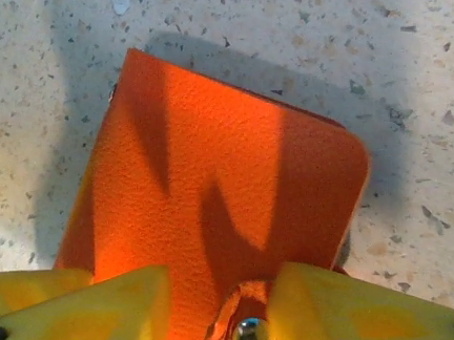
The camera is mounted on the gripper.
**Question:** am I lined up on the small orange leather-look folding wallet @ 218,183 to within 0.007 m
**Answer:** no

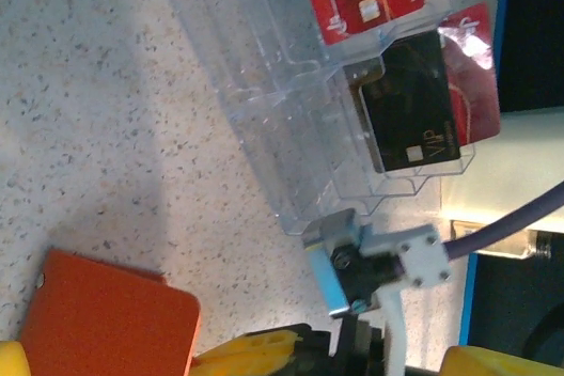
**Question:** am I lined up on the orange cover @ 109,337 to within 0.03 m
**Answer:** no

